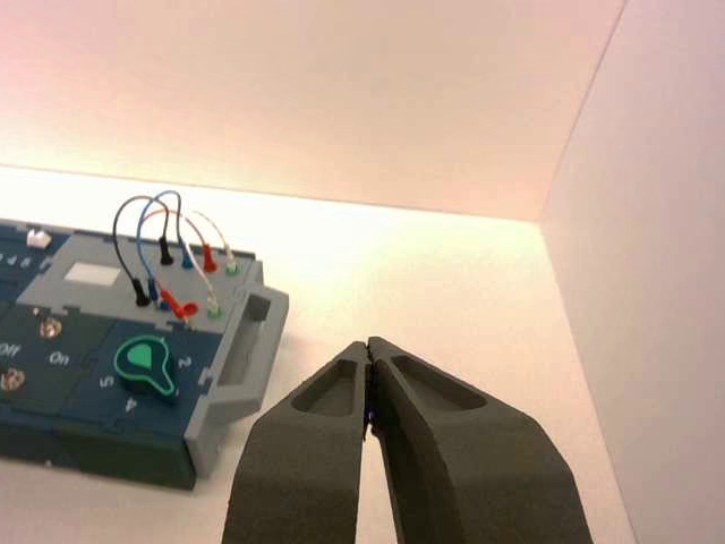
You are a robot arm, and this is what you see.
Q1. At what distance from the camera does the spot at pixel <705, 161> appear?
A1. 15 in

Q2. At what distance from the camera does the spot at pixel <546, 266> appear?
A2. 26 in

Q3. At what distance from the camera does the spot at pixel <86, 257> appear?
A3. 18 in

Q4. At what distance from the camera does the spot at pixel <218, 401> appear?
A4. 15 in

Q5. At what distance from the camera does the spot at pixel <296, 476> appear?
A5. 3 in

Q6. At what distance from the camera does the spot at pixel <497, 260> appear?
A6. 26 in

